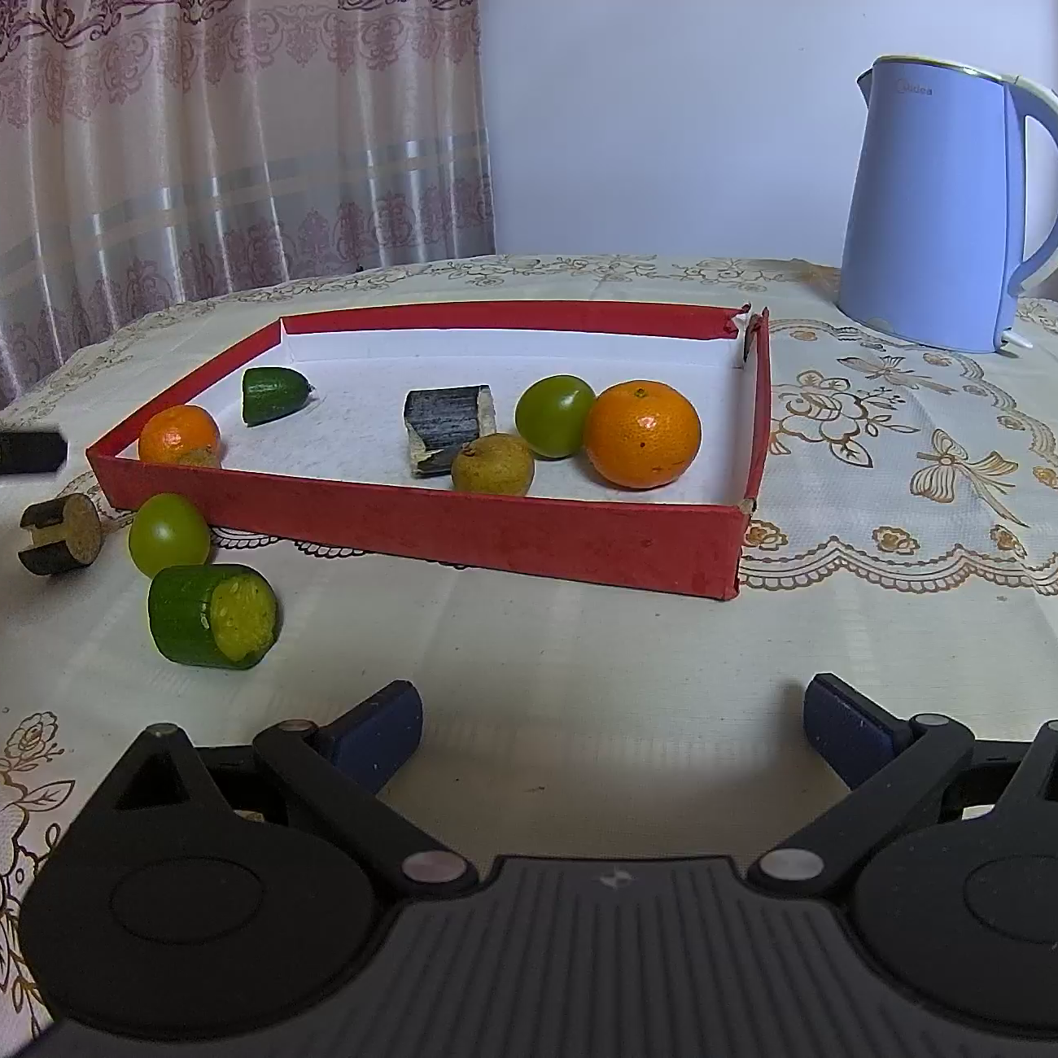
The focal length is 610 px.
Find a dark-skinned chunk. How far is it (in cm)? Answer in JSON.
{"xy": [449, 420], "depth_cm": 22.6}
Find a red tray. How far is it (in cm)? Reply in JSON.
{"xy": [490, 530], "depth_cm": 18.5}
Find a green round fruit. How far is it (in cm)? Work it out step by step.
Location: (555, 416)
Edges: (539, 458), (563, 374)
Size in the image = sqrt((563 - 539)^2 + (458 - 374)^2) = 87 px
Actual size: about 3.5 cm
Distance from the camera = focal length * actual size / size in the image = 610 * 3.5 / 87 = 24.5 cm
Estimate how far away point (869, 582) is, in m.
0.192
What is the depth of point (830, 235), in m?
0.926
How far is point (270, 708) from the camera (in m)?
0.152
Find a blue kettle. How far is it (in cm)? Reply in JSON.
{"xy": [946, 212], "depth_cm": 34.4}
